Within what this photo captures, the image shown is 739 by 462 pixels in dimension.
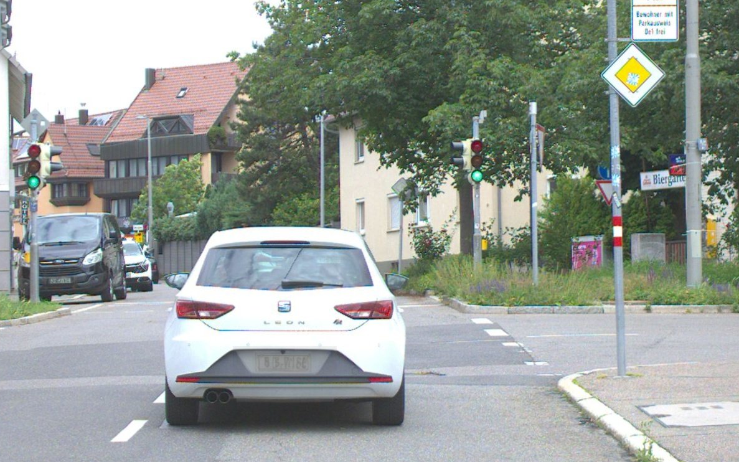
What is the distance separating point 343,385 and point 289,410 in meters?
0.46

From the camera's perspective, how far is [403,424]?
14.9 m

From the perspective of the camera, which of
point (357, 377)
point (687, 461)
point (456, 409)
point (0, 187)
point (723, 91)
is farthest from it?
point (0, 187)

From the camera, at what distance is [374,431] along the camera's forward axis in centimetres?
1526

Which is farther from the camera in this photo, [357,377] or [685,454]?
[357,377]

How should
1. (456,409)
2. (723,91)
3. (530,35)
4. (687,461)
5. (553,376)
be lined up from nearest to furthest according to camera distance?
1. (687,461)
2. (456,409)
3. (553,376)
4. (723,91)
5. (530,35)

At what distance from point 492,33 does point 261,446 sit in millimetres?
30966

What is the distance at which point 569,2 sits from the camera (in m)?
48.8

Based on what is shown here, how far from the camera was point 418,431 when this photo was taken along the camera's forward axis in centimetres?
1495

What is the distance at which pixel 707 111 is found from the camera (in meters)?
34.7

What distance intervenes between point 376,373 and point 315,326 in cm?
51

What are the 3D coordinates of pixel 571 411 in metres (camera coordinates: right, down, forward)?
(1.60, 1.42, 16.87)

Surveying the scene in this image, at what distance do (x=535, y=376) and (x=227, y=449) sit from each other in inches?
271

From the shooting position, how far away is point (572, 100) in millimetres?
39435

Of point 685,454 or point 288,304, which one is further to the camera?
point 288,304

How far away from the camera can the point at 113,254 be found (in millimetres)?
45343

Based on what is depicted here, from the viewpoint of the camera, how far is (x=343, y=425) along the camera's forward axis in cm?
1578

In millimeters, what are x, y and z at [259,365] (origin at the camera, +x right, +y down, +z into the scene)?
(-718, 874, 13974)

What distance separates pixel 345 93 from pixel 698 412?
31387mm

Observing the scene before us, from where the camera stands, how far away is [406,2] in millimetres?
46107

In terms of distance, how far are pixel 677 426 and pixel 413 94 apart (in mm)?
32020

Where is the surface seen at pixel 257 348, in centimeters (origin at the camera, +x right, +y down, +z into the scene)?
(-76, 78, 1438)

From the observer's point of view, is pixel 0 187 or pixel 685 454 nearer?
pixel 685 454
